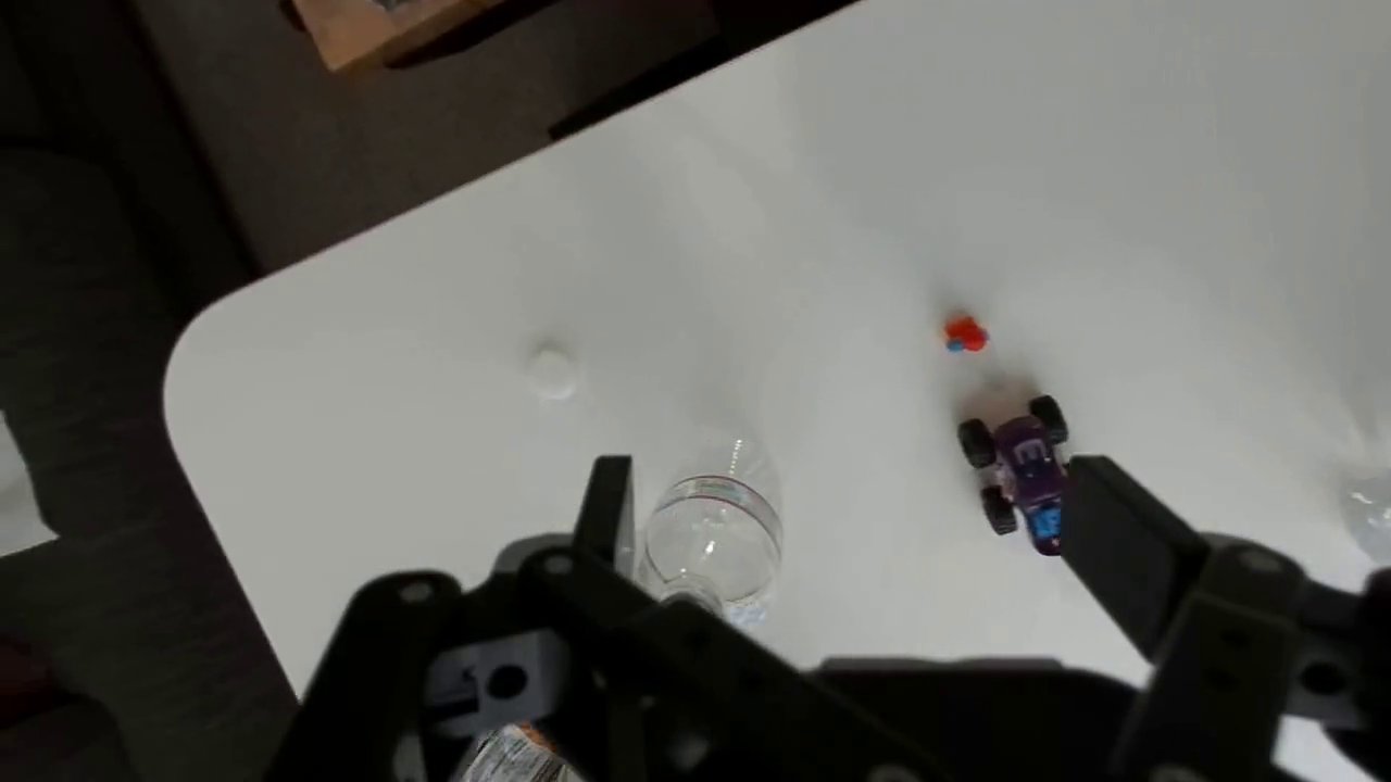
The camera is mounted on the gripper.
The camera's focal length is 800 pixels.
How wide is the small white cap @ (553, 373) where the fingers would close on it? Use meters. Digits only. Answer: 0.032
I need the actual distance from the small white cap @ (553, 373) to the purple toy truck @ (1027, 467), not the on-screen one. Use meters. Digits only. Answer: 0.268
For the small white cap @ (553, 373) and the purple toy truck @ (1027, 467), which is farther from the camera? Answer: small white cap
